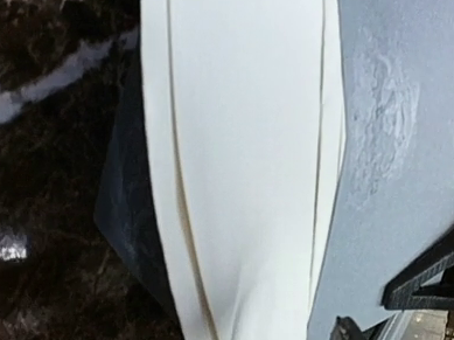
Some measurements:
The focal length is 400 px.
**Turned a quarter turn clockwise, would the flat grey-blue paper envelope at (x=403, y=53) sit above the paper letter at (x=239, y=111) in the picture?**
no

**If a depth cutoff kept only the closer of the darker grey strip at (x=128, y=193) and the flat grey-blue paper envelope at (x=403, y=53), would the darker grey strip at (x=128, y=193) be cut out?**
no

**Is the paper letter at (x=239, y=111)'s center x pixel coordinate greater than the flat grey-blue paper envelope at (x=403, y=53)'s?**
no

